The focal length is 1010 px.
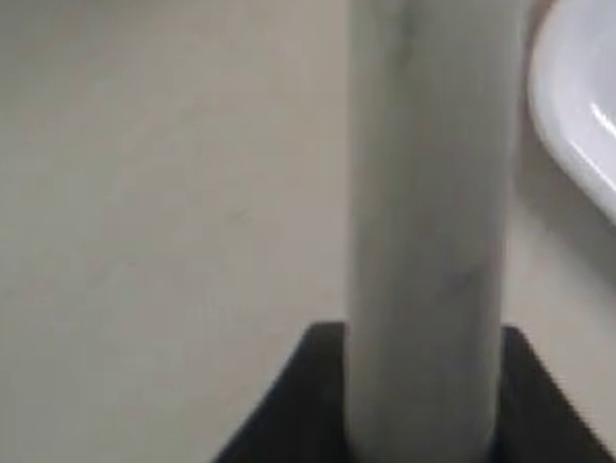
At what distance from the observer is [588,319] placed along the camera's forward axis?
270mm

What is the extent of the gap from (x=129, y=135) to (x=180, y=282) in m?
0.040

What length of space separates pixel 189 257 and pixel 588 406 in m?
0.114

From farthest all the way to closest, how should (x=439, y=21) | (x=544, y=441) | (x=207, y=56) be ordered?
(x=207, y=56) → (x=544, y=441) → (x=439, y=21)

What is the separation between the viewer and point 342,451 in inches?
3.65

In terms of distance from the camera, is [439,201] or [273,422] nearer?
[439,201]

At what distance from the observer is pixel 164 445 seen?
0.278 metres

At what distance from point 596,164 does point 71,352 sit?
14.2cm

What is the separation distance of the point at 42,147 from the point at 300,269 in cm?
7.1

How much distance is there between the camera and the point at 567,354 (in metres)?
0.273

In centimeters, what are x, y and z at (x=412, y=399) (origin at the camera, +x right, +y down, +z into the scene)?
(0.8, 1.3, 8.1)

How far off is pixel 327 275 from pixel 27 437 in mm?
86

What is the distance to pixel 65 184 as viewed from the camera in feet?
0.865

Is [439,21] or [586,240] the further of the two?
[586,240]

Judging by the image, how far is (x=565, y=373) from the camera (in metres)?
0.274

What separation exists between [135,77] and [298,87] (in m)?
0.041

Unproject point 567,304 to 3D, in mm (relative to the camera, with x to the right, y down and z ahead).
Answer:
(69, 20, 270)

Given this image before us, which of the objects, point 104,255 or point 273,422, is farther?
point 104,255

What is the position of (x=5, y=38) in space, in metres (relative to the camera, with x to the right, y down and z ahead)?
(-0.074, -0.048, 0.256)

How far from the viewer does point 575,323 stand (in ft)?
0.888

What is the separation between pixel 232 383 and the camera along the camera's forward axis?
0.274 metres

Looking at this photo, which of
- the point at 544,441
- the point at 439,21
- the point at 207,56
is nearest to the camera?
the point at 439,21

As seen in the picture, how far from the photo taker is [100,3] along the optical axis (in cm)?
25.4
